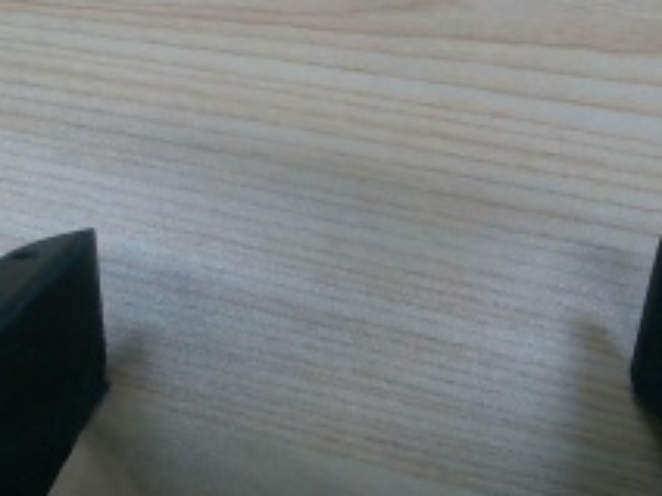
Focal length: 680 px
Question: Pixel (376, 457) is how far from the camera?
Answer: That's 3.7 inches.

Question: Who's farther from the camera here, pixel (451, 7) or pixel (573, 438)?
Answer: Pixel (451, 7) is further.

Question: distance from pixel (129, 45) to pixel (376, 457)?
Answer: Straight line: 3.5 inches.

